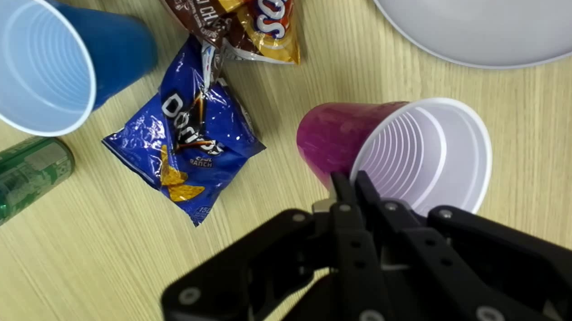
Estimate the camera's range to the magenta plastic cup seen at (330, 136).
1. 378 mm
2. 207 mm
2
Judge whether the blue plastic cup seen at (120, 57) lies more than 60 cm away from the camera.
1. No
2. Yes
1
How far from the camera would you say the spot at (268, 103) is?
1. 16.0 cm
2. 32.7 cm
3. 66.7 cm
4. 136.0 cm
2
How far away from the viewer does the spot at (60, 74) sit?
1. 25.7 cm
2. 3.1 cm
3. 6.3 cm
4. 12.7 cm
1
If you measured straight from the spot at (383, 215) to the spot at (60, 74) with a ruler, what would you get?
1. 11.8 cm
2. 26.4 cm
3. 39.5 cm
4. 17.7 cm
2
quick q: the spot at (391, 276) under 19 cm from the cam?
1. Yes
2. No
1
